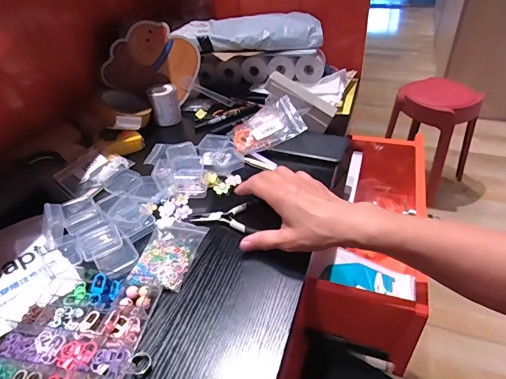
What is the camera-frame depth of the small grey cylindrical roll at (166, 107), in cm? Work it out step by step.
Edges: (160, 85), (169, 126)
True span across the view ~ 8.1 cm
Span in pixels = sqrt((169 - 160)**2 + (126 - 85)**2) = 42 px
Focal length ~ 360 px
Depth = focal length * true span / span in pixels = 360 * 8.1 / 42 = 69.4 cm
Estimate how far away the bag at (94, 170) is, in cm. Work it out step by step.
Edges: (66, 195), (121, 156)
True span across the view ~ 10.4 cm
Span in pixels = sqrt((121 - 66)**2 + (195 - 156)**2) = 67 px
Depth = focal length * true span / span in pixels = 360 * 10.4 / 67 = 55.9 cm
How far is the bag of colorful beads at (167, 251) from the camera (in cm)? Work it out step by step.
Edges: (126, 279), (208, 228)
True span across the view ~ 11.6 cm
Span in pixels = sqrt((208 - 126)**2 + (279 - 228)**2) = 97 px
Depth = focal length * true span / span in pixels = 360 * 11.6 / 97 = 43.1 cm
